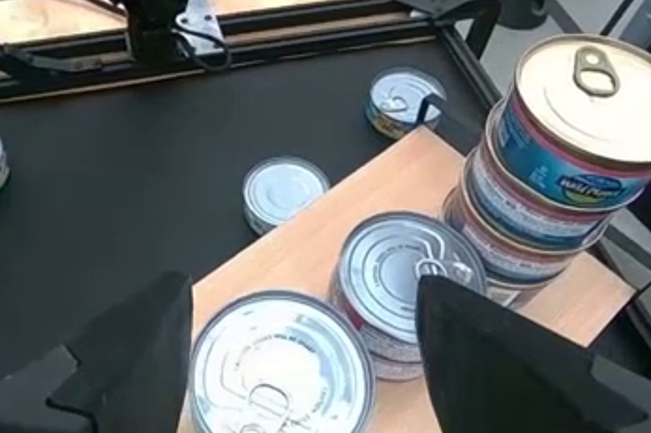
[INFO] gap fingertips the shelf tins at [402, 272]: 9.9 inches
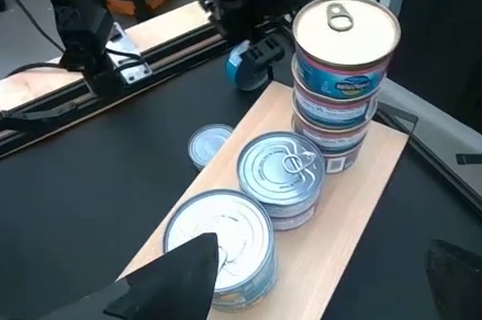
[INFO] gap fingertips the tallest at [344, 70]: 8.0 inches
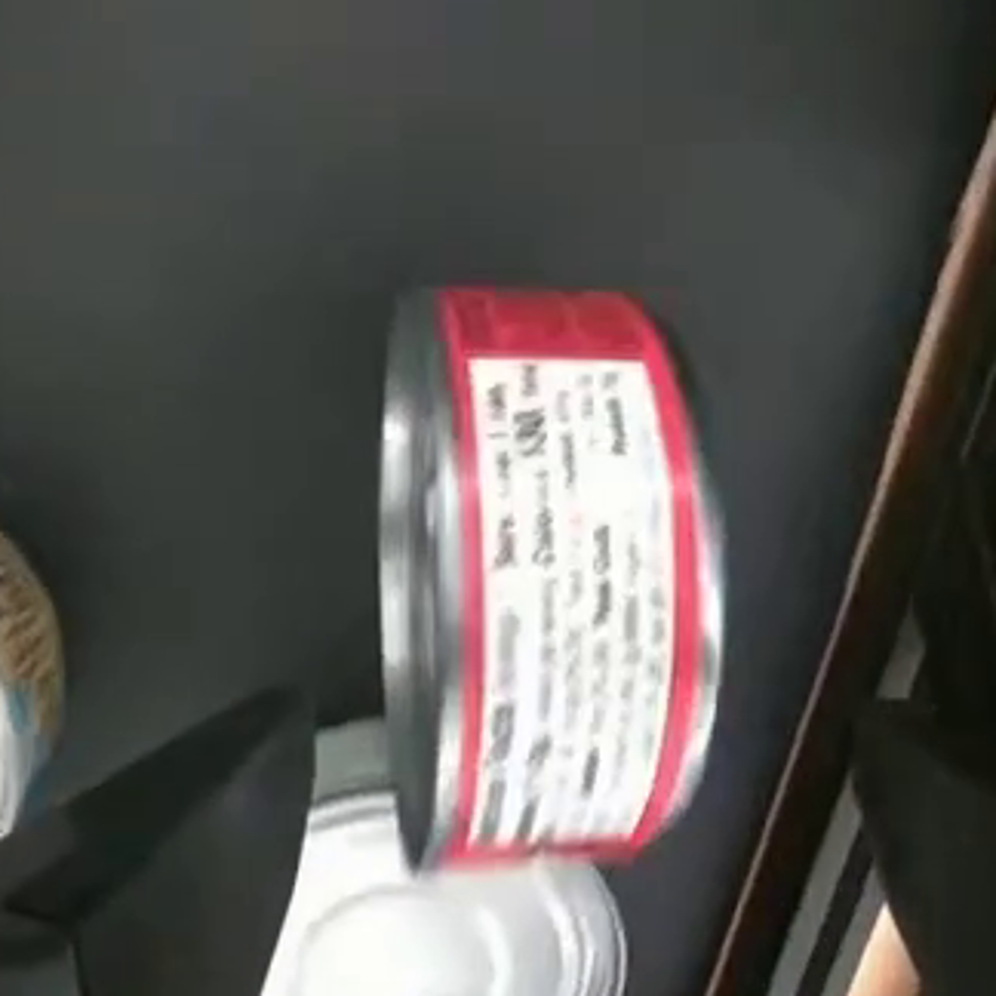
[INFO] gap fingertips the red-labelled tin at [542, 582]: 0.7 inches
